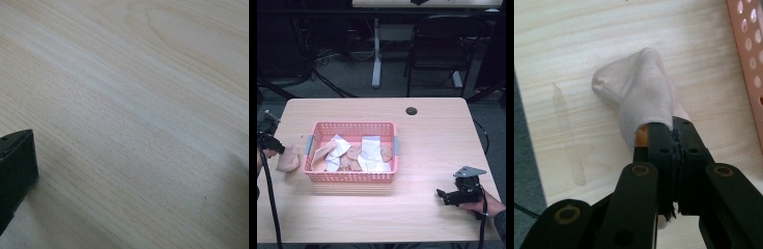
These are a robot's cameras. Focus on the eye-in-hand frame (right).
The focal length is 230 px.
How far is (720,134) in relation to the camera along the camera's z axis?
0.191m

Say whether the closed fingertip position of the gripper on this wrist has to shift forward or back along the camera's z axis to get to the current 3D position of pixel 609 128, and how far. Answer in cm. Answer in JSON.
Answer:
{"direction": "forward", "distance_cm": 8.0}

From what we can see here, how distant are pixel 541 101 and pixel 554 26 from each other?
0.065 m

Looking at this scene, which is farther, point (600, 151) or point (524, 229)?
point (524, 229)

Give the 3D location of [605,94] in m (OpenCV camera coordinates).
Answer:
(-0.025, -0.023, 0.173)

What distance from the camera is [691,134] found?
96 millimetres

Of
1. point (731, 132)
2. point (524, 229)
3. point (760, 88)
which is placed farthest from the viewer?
point (524, 229)

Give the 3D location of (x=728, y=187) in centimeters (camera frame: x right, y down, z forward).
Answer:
(2.7, 1.9, 6.5)

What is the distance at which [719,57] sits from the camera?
193 millimetres

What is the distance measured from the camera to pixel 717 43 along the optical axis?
19.3cm

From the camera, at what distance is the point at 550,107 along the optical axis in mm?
194

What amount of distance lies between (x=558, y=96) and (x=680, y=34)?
0.386 feet

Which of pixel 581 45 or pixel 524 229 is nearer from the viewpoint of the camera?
pixel 581 45

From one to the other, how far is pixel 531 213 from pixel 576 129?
2.585ft

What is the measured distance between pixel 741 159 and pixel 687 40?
0.373 ft

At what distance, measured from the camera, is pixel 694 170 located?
0.081m

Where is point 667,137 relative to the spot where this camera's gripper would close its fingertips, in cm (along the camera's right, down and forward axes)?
(-0.3, -0.2, -2.0)

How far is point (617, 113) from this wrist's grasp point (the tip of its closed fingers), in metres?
0.087

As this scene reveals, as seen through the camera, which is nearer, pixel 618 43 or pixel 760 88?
pixel 760 88

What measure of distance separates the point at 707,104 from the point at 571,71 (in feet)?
0.394

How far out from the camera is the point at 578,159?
0.632 ft

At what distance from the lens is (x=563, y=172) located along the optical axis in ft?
0.632

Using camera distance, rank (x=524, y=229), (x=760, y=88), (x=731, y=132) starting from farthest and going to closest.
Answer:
(x=524, y=229)
(x=731, y=132)
(x=760, y=88)

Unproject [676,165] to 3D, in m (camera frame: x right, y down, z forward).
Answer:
(0.014, 0.015, 0.084)

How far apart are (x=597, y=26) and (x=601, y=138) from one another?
0.317 feet

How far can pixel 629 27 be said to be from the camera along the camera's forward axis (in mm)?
195

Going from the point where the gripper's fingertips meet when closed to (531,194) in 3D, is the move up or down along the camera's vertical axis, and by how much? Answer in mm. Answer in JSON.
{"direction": "down", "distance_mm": 247}
